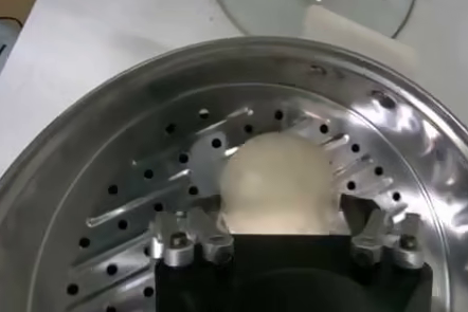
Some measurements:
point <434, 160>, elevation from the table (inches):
7.7
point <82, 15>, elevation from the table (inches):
0.0
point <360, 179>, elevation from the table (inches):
6.0
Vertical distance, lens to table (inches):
15.5
